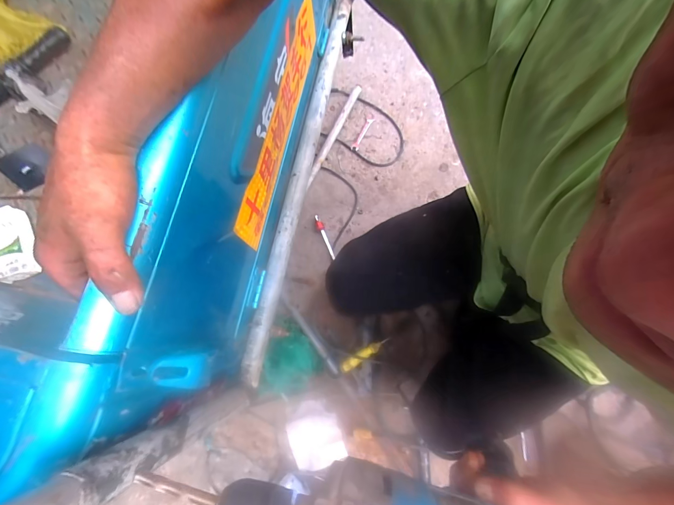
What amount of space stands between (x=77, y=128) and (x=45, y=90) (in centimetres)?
60.8

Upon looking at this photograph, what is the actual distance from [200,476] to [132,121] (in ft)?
2.848

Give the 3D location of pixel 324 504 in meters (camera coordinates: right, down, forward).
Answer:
(-0.008, 0.166, 0.196)

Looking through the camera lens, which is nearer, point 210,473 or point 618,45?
point 618,45

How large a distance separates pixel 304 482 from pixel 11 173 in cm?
88.7

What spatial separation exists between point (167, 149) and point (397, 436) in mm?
797

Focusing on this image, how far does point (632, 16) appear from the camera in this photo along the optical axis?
0.450ft

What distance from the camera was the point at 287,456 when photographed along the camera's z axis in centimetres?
77.1

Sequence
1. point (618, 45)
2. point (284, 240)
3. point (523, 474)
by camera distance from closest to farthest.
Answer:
point (618, 45) < point (284, 240) < point (523, 474)

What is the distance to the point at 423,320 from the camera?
0.837 meters

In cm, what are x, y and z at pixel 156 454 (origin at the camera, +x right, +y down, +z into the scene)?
(-14.4, 16.1, 23.7)

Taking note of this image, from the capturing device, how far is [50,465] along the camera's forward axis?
0.195m

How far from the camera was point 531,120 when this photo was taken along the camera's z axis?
19.8 centimetres

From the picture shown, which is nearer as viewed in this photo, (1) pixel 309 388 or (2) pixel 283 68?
(2) pixel 283 68

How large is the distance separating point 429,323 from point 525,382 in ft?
0.868

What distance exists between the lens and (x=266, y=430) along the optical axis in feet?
2.588

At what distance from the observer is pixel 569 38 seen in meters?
0.157

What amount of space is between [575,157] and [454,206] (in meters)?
0.362

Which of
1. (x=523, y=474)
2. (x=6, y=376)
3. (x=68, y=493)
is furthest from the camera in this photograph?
(x=523, y=474)

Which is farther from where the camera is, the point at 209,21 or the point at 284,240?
the point at 284,240

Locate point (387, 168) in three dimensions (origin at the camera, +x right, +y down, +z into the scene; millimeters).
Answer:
(163, -270, 952)

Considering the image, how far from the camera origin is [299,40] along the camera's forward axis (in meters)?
0.451

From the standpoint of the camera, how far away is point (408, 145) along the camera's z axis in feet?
3.173
